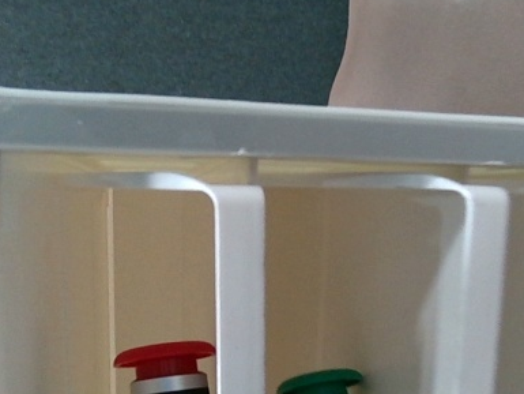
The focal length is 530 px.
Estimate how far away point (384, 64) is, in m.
0.433
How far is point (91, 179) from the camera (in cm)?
15.5
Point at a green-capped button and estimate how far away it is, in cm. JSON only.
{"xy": [319, 385], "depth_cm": 22.0}
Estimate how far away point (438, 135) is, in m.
0.136
